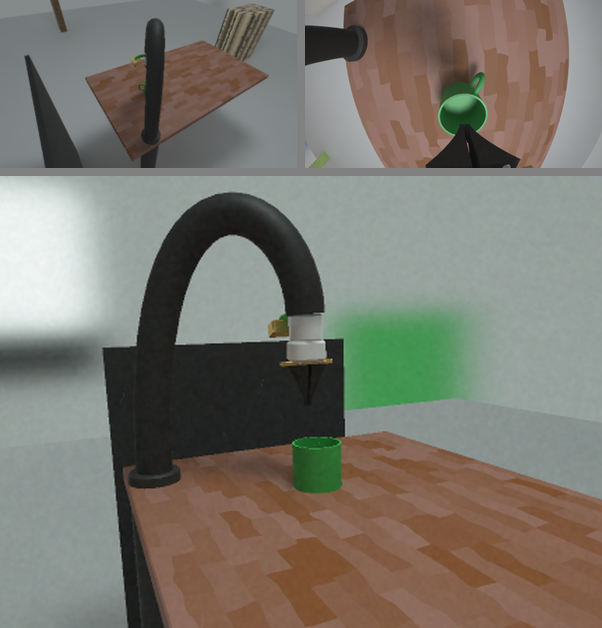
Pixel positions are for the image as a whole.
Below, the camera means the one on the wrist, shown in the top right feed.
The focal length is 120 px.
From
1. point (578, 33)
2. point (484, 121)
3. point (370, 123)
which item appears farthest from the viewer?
point (578, 33)

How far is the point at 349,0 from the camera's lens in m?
0.801

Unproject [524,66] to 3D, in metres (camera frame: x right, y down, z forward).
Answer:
(0.168, -0.041, 0.255)

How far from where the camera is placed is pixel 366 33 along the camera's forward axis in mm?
225

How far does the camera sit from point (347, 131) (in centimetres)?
120.0

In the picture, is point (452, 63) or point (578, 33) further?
point (578, 33)

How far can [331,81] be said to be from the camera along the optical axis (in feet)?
3.346

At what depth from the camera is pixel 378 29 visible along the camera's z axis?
225 millimetres

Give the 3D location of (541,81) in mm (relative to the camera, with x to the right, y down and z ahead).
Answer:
(230, -7, 265)

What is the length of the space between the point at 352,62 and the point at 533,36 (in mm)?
452

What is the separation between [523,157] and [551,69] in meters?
0.310

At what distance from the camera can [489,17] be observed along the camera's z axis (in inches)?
8.95

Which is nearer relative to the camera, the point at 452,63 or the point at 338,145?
the point at 452,63

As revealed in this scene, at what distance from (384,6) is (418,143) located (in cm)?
35.5

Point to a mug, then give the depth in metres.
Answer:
(463,106), 0.270 metres

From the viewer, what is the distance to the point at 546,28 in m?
0.231

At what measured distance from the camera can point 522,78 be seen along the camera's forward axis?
26.2 cm

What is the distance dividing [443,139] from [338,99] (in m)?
1.632
